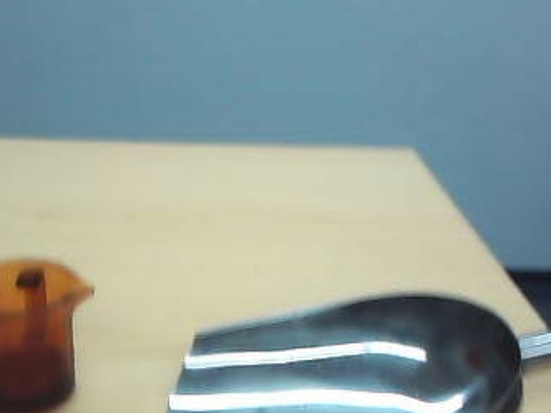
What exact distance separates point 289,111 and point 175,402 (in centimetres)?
152.0

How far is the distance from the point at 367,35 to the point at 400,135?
0.27 metres

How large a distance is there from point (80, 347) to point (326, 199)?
0.29 m

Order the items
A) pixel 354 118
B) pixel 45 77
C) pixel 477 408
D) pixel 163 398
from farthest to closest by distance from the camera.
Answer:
1. pixel 354 118
2. pixel 45 77
3. pixel 163 398
4. pixel 477 408

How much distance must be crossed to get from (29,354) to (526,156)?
1.83m

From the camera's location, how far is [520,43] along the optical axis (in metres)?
1.88

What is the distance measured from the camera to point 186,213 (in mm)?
612

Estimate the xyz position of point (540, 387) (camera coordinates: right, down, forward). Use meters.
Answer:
(0.145, 0.099, 0.417)

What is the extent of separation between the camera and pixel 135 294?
0.48 m

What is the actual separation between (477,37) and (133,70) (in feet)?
2.69

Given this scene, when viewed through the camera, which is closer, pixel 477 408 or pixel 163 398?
pixel 477 408

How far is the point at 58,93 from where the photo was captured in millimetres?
1756

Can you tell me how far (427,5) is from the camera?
180.5 centimetres

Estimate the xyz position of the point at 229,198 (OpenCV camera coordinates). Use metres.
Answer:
(-0.039, -0.007, 0.648)

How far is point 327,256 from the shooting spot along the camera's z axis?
552 mm

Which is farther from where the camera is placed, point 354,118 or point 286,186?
point 354,118

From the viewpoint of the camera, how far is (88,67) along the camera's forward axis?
1.74m

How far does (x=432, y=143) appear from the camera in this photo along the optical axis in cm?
194.4

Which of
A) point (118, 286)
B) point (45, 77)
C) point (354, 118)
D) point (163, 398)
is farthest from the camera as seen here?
point (354, 118)

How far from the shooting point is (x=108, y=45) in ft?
5.67

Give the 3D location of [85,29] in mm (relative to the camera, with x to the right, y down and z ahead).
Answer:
(-428, -399, 1709)

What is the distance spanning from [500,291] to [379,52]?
1382 mm

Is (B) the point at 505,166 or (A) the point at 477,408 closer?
(A) the point at 477,408
